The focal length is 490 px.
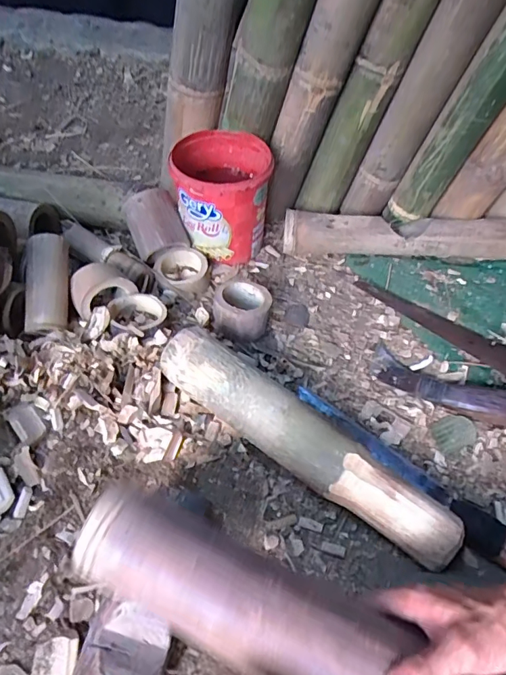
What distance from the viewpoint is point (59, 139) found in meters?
0.962

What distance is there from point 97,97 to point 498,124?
811mm

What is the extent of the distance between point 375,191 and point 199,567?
0.652 meters

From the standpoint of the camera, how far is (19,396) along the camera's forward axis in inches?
21.64

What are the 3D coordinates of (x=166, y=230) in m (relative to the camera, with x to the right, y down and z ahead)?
(-0.125, -0.154, 0.705)

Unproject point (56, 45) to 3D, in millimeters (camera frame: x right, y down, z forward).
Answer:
(-462, -686, 1149)

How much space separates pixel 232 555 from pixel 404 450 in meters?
0.287

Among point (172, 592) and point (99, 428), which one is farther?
point (99, 428)

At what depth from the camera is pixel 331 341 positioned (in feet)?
2.239

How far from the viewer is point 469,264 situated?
0.800m

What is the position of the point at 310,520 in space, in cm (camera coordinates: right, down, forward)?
(6.1, 19.7, 52.5)

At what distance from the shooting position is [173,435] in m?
0.566

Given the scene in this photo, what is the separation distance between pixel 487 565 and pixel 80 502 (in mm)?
429

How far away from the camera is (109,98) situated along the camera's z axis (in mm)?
1074

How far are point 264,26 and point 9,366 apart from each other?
0.511 meters

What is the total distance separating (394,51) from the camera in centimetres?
64.7

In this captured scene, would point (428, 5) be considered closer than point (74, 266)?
Yes

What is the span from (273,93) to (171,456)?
49.7 centimetres

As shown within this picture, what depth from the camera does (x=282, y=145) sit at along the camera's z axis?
0.738 m

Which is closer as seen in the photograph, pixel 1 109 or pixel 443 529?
pixel 443 529

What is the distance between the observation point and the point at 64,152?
0.938 metres

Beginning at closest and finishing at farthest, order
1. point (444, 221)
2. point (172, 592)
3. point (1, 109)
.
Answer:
point (172, 592)
point (444, 221)
point (1, 109)

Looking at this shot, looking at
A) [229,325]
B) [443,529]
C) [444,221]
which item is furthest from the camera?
[444,221]
